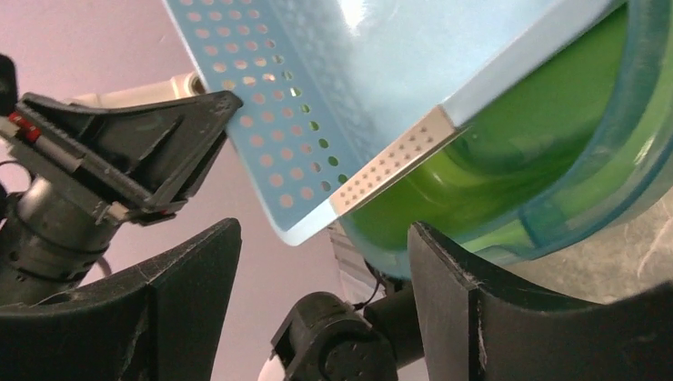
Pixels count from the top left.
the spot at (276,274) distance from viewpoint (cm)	62.1
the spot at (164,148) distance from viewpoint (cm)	24.3
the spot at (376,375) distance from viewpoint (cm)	32.3
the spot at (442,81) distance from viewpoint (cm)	21.7
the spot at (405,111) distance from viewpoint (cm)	24.2
